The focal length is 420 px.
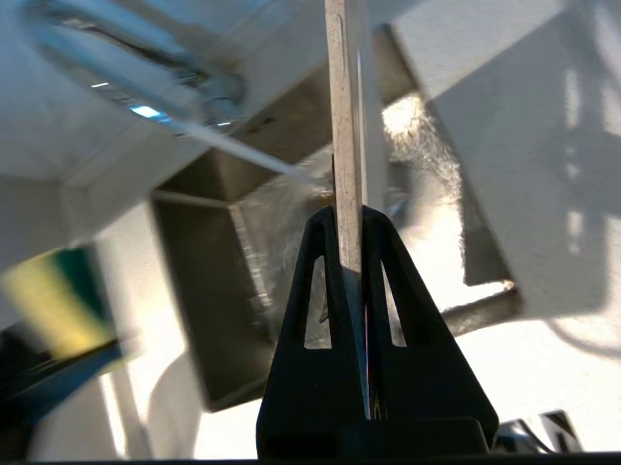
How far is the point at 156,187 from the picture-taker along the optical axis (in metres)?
0.782

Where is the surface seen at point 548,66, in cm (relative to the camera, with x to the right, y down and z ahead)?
(24.6, -17.2, 42.8)

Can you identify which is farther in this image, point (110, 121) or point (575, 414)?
point (110, 121)

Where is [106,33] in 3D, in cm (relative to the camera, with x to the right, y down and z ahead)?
(-23.2, -22.6, 46.7)

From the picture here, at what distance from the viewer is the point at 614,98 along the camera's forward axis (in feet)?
1.300

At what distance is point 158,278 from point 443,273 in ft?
1.709

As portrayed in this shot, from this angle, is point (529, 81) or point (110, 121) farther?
point (110, 121)

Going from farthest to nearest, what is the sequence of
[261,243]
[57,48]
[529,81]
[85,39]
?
[261,243]
[85,39]
[529,81]
[57,48]

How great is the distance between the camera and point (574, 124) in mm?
413

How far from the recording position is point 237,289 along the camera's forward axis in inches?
33.75

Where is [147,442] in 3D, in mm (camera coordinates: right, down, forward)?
(-303, 389, 760)

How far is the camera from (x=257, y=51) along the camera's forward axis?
25.44 inches

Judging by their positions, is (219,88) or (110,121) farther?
(110,121)

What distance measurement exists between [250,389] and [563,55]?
0.694 metres

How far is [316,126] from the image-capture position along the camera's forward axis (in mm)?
703

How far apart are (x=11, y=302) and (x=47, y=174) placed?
271 millimetres

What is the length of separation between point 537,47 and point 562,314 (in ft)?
0.910

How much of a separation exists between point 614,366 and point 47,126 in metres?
0.860

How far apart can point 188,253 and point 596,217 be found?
65.3 centimetres

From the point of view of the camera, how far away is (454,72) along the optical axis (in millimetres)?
479

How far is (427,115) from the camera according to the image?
51.3 cm

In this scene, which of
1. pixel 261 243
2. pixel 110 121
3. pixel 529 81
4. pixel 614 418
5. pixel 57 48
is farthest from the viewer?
pixel 261 243

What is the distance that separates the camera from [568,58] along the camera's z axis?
1.374 feet
